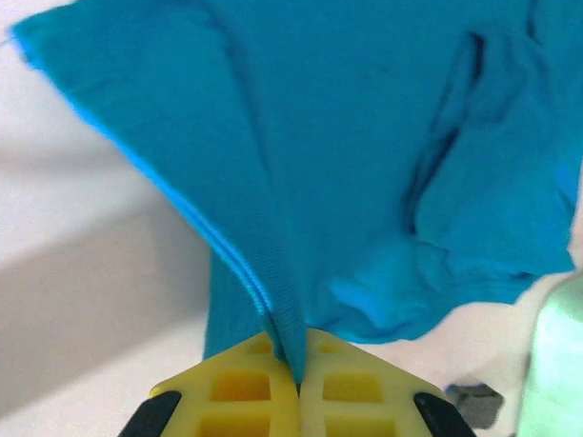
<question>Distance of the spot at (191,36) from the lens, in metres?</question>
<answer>About 0.169 metres.</answer>
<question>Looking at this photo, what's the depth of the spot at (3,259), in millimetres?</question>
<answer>About 162 millimetres.</answer>
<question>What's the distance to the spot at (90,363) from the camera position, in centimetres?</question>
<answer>About 19.1 centimetres.</answer>
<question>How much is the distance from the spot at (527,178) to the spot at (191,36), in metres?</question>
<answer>About 0.289 metres.</answer>
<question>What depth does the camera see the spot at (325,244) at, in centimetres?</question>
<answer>About 23.7 centimetres.</answer>
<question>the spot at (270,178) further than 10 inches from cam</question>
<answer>No.</answer>
